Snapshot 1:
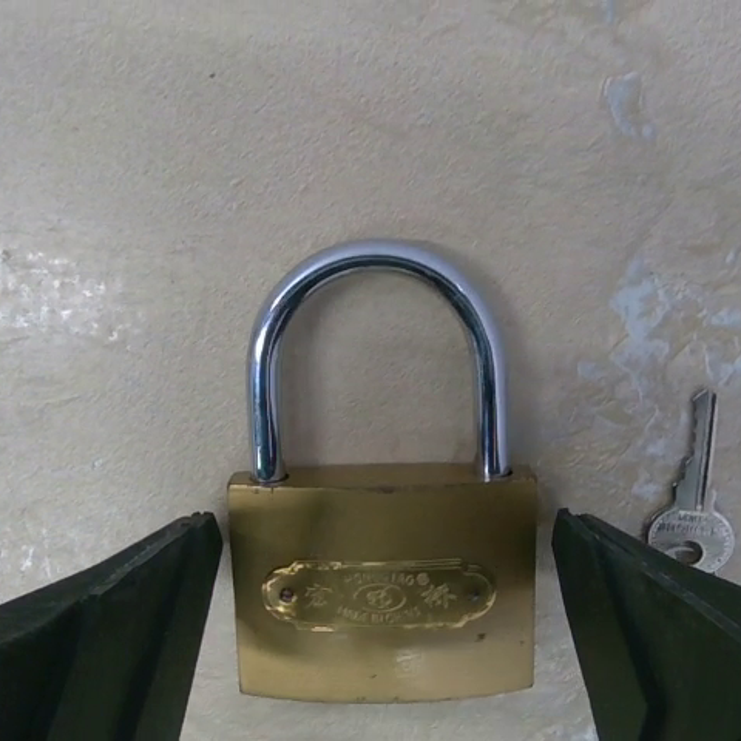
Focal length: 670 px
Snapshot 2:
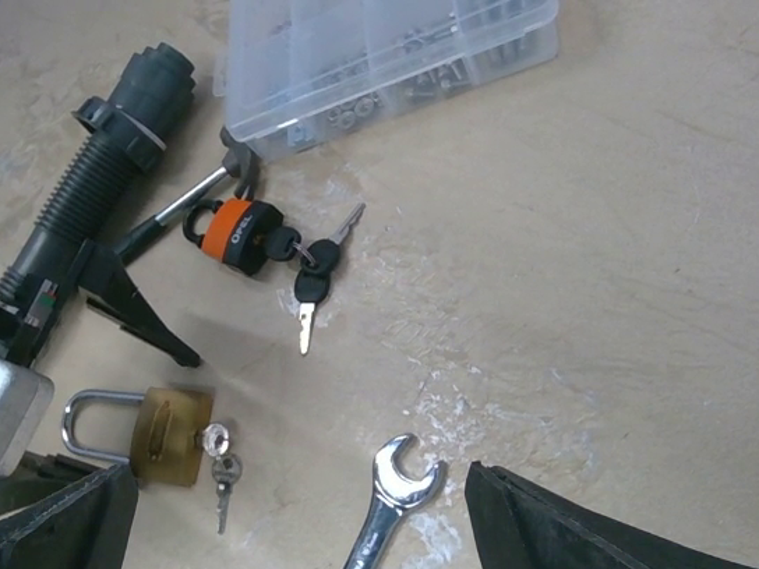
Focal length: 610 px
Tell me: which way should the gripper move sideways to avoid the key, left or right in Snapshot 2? right
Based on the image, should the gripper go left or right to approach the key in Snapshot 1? right
